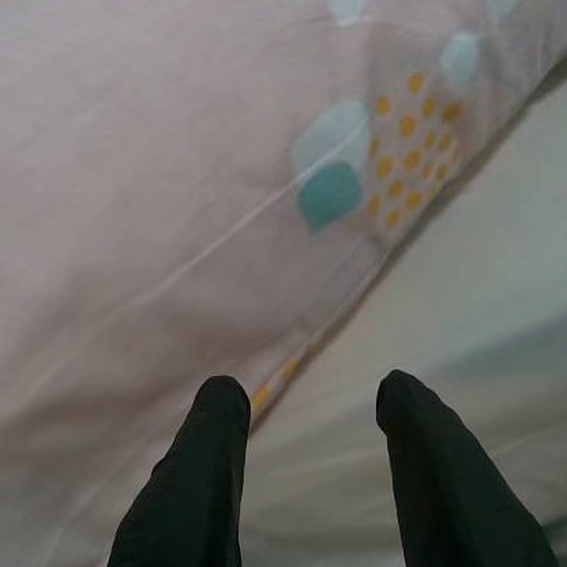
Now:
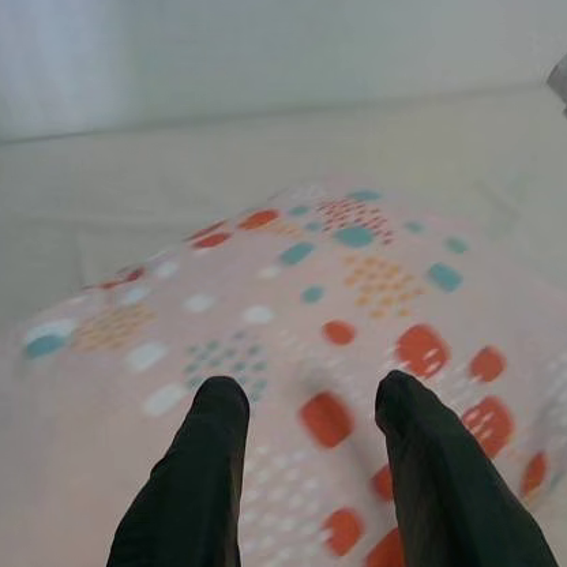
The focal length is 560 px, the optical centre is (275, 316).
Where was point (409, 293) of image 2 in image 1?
out of view
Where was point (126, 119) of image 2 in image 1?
out of view
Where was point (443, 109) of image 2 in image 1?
out of view
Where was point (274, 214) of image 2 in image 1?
out of view
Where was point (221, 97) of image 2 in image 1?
out of view
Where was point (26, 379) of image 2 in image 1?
out of view
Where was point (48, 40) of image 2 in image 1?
out of view
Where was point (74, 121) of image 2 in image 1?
out of view
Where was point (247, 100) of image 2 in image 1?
out of view
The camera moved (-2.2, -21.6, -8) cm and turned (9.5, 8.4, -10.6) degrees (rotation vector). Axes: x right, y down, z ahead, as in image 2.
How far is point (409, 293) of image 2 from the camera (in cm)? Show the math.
Match in image 1: out of view, so can't triangulate
Depth by eye ≈ 37.7 cm
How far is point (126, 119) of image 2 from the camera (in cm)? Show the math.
Match in image 1: out of view, so can't triangulate
Depth by eye ≈ 86.4 cm
